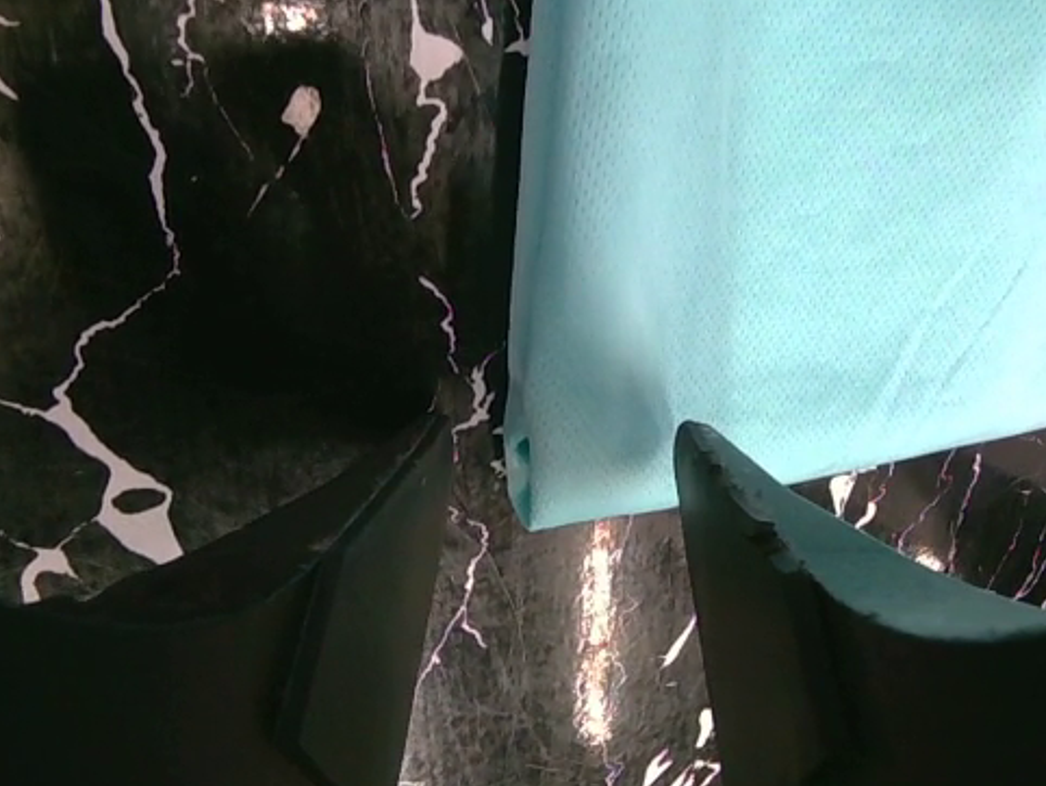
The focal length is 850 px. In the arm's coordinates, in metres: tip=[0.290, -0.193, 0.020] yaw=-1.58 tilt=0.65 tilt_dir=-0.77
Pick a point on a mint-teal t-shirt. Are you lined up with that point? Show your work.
Mint-teal t-shirt: pixel (847, 133)
Going straight down, the gripper lands at: (556, 447)
Error right in the picture ≈ 0.058 m
Error up in the picture ≈ 0.051 m
Picture right, in the arm's axes = (cos(yaw), sin(yaw)) = (cos(-1.58), sin(-1.58)) = (-0.009, -1.000)
Picture up, in the arm's axes = (-sin(yaw), cos(yaw)) = (1.000, -0.009)
Move = error right · picture right + error up · picture up = 0.058 · (-0.009, -1.000) + 0.051 · (1.000, -0.009) = (0.050, -0.058) m
Goal = tip + move = (0.290, -0.193) + (0.050, -0.058) = (0.340, -0.251) m
Length of the move = √(0.050² + (-0.058)²) = 0.077 m
Lined up (within 0.02 m)? 0.077 ≥ 0.02, so no
